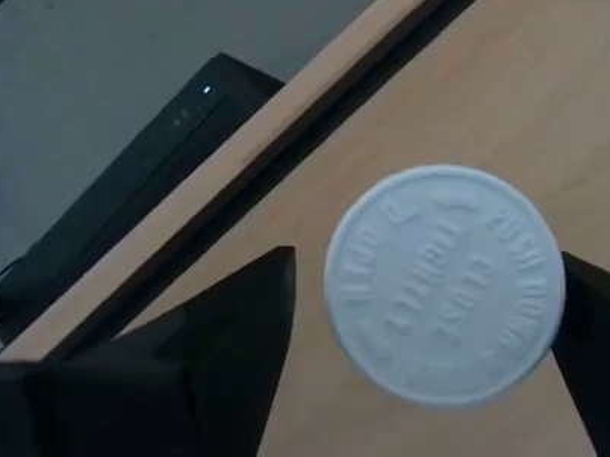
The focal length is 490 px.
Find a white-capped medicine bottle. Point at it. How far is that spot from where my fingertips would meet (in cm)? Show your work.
Where the fingertips would meet: at (425, 275), depth ≈ 11.0 cm
White-capped medicine bottle: at (445, 283), depth ≈ 8.0 cm
Forward = object depth − fingertip depth = 8.0 − 11.0 = -3.0 cm
Right of the fingertips ≈ 0.1 cm
Down from the fingertips ≈ -0.4 cm
Straight-line distance = √(forward² + right² + down²) = √((-3.0)² + 0.1² + (-0.4)²) = 3.0 cm
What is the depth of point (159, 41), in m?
1.128
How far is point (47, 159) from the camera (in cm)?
113.6
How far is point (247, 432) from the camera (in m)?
0.078
